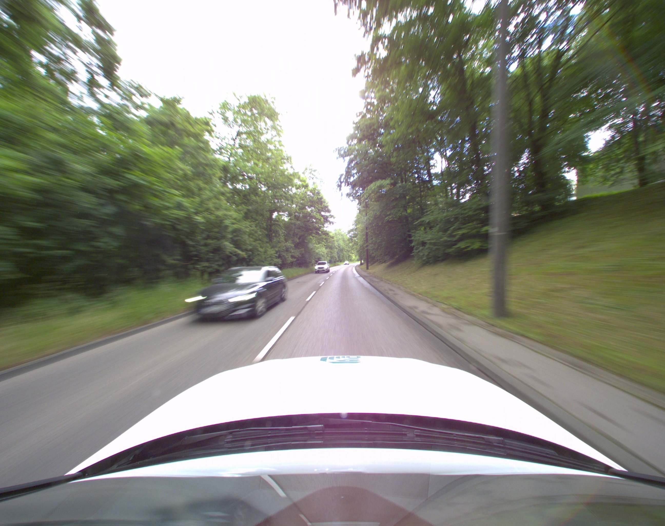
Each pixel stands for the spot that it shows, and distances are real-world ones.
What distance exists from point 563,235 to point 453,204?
733cm

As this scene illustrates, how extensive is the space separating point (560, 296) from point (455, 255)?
31.1 ft

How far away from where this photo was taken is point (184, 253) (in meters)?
10.9

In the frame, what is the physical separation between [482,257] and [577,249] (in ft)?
14.6

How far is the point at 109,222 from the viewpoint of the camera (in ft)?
23.2

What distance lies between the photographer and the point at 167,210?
9.17 meters

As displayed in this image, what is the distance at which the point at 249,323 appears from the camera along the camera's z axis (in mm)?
6460

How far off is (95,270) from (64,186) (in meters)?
3.85

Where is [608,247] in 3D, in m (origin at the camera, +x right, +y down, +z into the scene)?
(6.71, -0.34, 6.14)

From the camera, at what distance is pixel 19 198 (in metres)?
5.11

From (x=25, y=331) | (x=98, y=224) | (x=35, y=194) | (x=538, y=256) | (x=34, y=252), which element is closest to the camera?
(x=25, y=331)

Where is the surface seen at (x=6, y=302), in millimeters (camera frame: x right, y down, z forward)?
(-8615, 1045, 6486)

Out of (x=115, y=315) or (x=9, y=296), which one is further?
(x=9, y=296)

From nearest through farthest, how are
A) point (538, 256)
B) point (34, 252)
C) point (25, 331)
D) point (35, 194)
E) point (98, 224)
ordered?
point (25, 331), point (35, 194), point (34, 252), point (98, 224), point (538, 256)

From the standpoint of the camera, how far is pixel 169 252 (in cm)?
1115

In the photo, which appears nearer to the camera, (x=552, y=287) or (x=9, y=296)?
(x=552, y=287)

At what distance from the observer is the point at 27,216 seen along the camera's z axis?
17.6ft

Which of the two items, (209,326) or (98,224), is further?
(98,224)

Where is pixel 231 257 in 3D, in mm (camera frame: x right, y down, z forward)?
(-6472, -241, 15200)

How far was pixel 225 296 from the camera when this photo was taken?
7.29 meters

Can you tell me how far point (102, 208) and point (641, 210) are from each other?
51.0ft

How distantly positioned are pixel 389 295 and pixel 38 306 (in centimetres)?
1029

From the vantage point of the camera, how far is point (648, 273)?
181 inches
